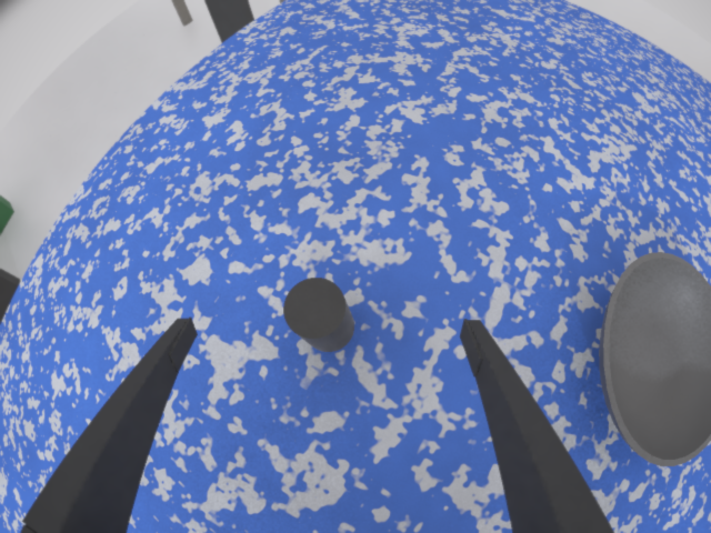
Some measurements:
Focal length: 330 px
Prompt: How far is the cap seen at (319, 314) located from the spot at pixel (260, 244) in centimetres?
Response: Roughly 6.7 cm.

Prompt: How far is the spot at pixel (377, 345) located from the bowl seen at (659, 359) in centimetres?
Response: Roughly 14.7 cm.

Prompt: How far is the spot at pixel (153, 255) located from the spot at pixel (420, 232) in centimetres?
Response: Roughly 14.9 cm.

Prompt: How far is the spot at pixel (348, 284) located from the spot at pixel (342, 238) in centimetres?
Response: Roughly 2.4 cm.

